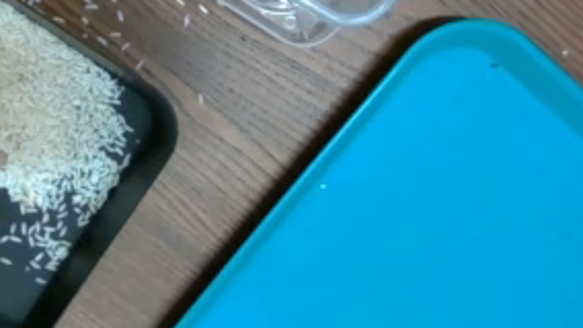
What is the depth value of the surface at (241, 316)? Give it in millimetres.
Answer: About 392 millimetres from the camera.
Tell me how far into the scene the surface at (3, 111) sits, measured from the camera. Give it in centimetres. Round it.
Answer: Close to 33 centimetres.
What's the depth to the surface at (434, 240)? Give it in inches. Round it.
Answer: 16 inches.
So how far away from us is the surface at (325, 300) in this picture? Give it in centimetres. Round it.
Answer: It's roughly 40 centimetres from the lens.
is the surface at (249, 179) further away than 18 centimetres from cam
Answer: yes
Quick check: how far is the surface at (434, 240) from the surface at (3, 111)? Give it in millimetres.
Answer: 256 millimetres
